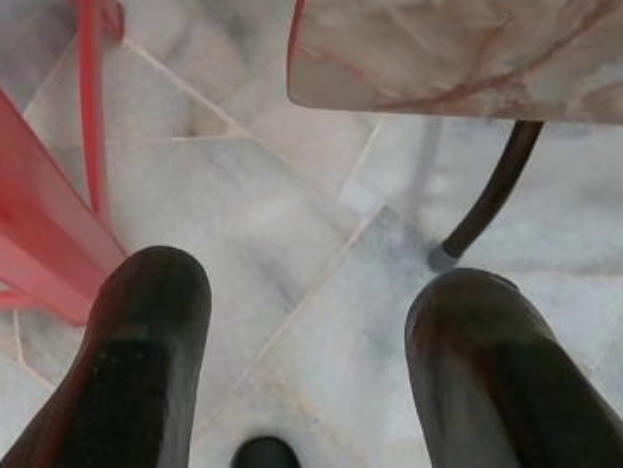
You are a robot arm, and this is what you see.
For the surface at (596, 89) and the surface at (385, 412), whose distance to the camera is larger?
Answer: I'd go with the surface at (385, 412).
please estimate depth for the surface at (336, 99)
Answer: The depth is 0.439 meters.
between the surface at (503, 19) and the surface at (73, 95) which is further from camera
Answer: That would be the surface at (73, 95).
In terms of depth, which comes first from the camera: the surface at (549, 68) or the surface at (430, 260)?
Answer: The surface at (549, 68), I think.
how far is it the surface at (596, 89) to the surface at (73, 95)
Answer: approx 0.484 meters
